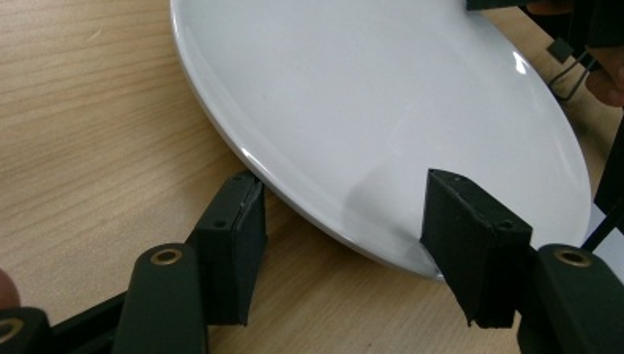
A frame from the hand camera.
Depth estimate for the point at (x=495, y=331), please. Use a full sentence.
The point at (x=495, y=331) appears at a camera distance of 13.8 cm.
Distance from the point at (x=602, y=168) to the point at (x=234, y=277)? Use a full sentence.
Taking depth into account, the point at (x=234, y=277) and the point at (x=602, y=168) are 29.3 cm apart.
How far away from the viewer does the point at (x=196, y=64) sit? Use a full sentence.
In this image, the depth of the point at (x=196, y=64) is roughly 9.6 cm.
